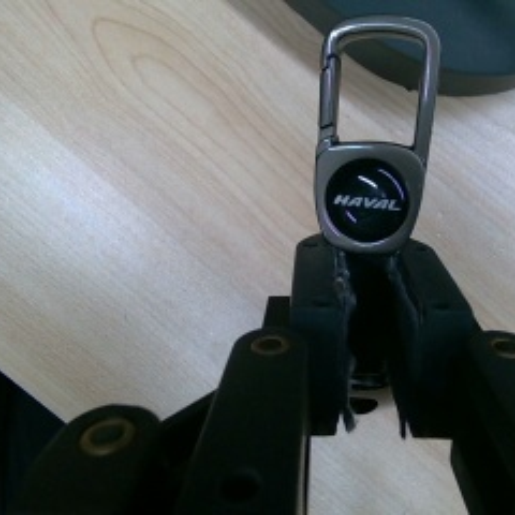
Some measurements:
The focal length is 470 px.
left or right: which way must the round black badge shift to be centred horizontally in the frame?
left
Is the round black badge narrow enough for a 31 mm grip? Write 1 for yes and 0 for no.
1
